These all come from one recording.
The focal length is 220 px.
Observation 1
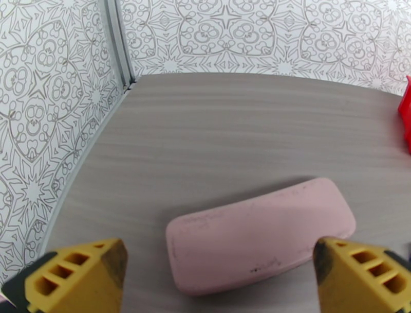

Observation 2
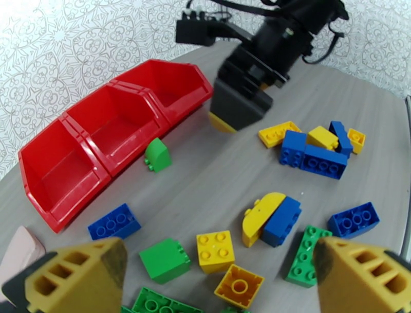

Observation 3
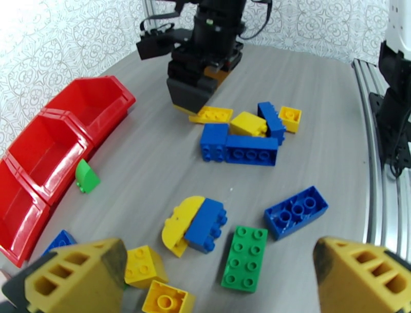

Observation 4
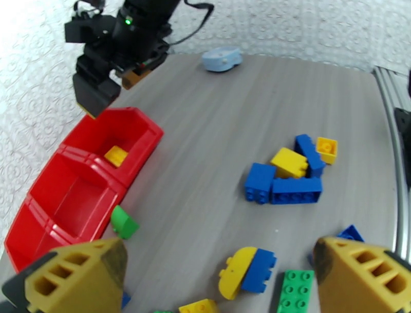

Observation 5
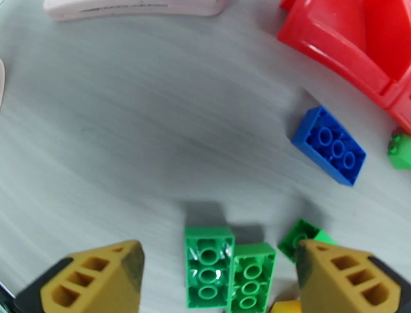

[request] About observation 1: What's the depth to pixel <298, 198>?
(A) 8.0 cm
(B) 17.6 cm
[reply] (B) 17.6 cm
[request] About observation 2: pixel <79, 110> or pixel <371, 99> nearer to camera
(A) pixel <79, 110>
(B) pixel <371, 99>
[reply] (A) pixel <79, 110>
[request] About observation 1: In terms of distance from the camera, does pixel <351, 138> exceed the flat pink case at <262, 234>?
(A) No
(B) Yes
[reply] (B) Yes
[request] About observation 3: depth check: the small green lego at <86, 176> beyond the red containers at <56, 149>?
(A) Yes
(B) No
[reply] (B) No
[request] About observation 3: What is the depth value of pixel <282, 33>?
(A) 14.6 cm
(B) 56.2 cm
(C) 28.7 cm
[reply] (B) 56.2 cm
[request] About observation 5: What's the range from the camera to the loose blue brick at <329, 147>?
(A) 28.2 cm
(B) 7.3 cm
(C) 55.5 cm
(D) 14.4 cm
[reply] (D) 14.4 cm
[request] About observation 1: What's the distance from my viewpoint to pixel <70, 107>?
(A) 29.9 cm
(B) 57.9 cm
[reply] (A) 29.9 cm
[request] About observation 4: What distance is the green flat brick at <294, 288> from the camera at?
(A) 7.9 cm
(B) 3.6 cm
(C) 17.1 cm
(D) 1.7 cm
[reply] (C) 17.1 cm
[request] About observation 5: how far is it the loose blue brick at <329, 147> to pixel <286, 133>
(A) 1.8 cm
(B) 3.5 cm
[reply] (B) 3.5 cm
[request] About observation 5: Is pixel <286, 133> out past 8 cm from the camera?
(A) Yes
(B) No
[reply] (A) Yes
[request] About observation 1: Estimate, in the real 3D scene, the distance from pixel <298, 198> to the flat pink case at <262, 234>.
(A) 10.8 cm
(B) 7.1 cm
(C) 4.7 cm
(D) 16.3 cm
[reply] (C) 4.7 cm
